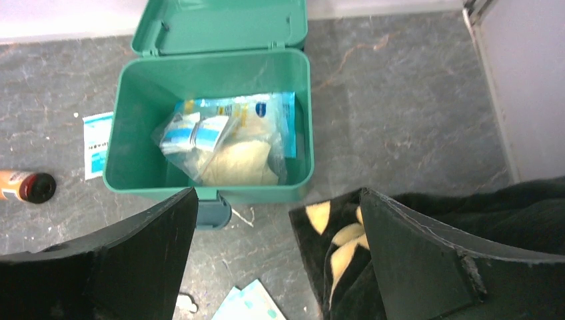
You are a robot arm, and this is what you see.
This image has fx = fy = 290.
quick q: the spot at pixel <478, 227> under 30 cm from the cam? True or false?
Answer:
true
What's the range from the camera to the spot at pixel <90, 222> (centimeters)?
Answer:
approximately 40.8 cm
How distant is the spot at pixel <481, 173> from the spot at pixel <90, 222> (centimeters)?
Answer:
approximately 54.6 cm
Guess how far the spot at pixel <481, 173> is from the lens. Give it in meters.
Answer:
approximately 0.384 m
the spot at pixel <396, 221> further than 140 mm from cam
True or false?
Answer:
false
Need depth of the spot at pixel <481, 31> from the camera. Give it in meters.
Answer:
approximately 0.457 m
